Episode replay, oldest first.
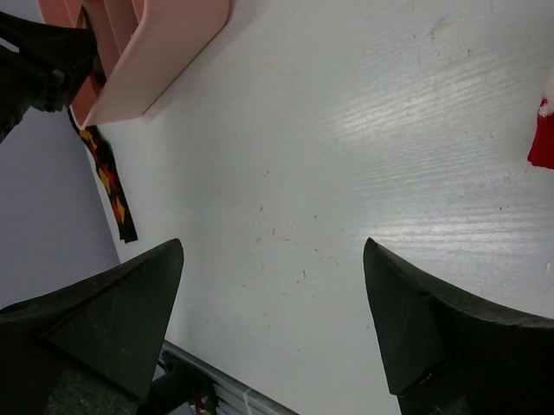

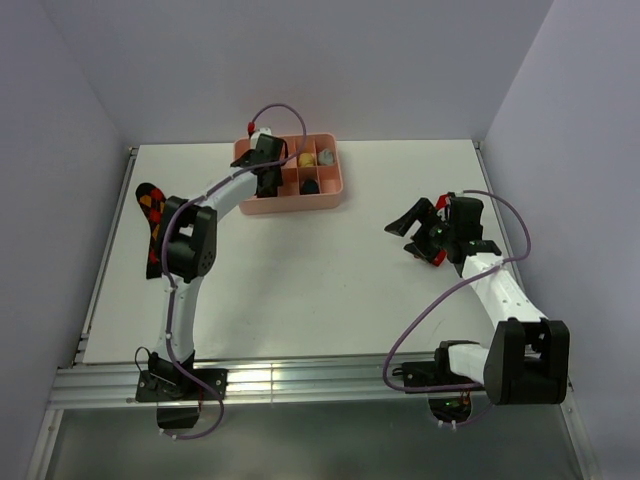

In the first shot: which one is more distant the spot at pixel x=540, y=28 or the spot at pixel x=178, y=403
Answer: The spot at pixel x=178, y=403, by depth.
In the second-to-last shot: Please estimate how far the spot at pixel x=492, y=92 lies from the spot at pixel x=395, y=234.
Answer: About 10.8 centimetres, straight-line.
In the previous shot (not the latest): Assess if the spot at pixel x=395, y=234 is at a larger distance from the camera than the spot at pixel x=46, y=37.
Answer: nope
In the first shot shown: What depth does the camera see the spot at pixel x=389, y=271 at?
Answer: Around 11.1 centimetres.
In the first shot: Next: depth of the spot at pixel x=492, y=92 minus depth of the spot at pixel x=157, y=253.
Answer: The spot at pixel x=492, y=92 is 5.5 centimetres farther back.
